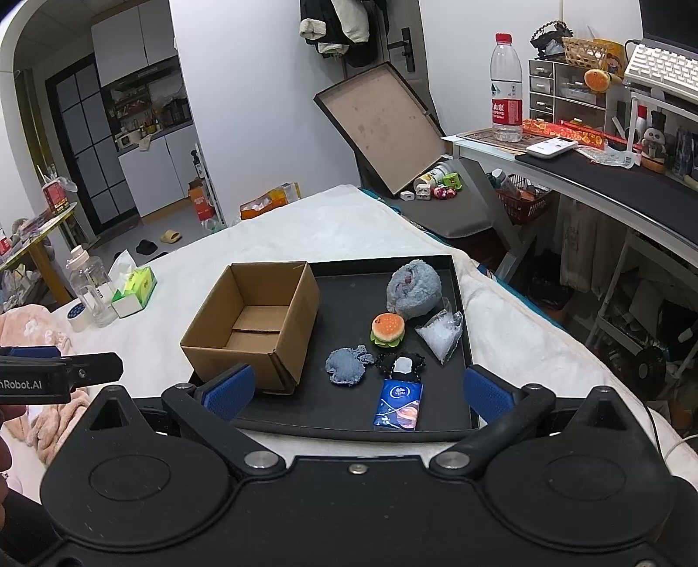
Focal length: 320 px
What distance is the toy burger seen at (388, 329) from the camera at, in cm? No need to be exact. approximately 48cm
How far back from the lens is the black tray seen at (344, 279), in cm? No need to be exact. approximately 64cm
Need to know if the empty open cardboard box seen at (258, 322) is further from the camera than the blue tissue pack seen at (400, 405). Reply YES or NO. YES
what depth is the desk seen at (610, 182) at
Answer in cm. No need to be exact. approximately 36cm
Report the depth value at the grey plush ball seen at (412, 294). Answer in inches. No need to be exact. approximately 19in
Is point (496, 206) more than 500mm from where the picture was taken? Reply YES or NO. YES
